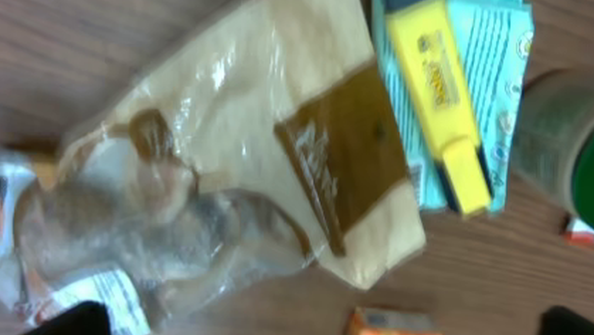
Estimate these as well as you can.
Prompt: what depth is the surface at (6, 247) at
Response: approx. 21.1 cm

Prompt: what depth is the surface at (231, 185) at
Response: approx. 20.5 cm

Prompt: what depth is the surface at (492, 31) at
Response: approx. 19.2 cm

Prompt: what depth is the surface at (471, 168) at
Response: approx. 21.3 cm

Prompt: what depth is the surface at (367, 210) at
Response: approx. 21.0 cm

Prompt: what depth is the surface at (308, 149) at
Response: approx. 19.0 cm

